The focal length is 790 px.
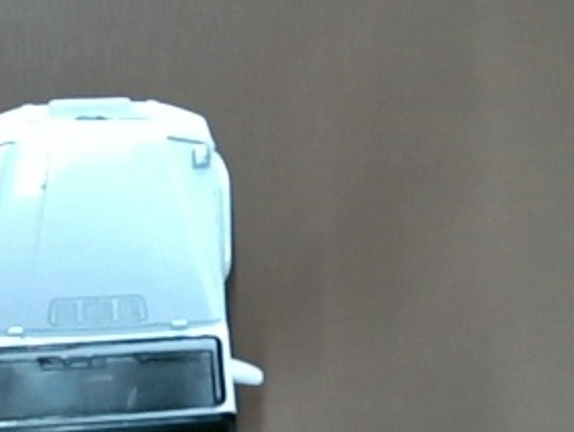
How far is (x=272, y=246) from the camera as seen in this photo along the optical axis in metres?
0.173

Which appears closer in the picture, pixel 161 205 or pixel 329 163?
pixel 161 205

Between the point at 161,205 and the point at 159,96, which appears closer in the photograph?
the point at 161,205

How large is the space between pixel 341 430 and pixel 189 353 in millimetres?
59

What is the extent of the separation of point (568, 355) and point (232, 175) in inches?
3.52

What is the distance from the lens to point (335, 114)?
174mm

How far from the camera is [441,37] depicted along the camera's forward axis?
0.584 ft

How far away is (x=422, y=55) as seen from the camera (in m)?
0.177

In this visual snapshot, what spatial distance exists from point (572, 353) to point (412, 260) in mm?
45

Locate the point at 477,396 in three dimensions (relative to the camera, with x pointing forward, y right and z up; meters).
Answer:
(0.189, 0.043, -0.041)

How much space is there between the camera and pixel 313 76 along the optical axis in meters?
0.172

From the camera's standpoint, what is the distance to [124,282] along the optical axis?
5.37 inches

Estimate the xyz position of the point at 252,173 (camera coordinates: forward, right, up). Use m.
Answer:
(0.171, -0.008, 0.009)

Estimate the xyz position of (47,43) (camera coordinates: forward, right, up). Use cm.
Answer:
(15.7, -4.9, 3.6)

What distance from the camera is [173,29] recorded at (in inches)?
6.44

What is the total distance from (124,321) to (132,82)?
5.4cm

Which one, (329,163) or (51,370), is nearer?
(51,370)

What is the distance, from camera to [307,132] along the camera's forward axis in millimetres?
173

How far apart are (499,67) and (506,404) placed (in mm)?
76

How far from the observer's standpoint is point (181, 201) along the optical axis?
0.141 metres

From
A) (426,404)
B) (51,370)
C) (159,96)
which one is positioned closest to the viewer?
(51,370)

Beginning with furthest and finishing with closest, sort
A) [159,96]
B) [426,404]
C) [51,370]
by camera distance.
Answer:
1. [426,404]
2. [159,96]
3. [51,370]

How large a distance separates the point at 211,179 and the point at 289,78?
0.118 feet
